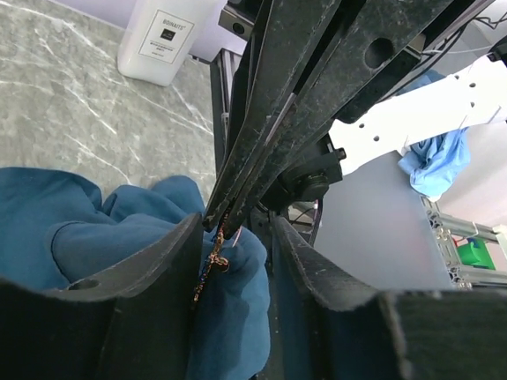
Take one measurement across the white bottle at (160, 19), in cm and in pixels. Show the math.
True span ≈ 8.0 cm
Edges: (134, 9), (198, 35)
Span in the image = sqrt((198 - 134)^2 + (35 - 9)^2) = 69 px
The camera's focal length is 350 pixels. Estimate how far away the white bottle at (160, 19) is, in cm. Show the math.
Distance from the camera = focal length * true span / span in the image = 350 * 8.0 / 69 = 40.6 cm
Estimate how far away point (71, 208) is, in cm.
33.0
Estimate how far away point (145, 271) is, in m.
0.085
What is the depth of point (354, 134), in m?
0.391
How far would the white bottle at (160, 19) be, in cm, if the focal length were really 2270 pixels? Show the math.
Distance from the camera = focal length * true span / span in the image = 2270 * 8.0 / 69 = 263.2 cm
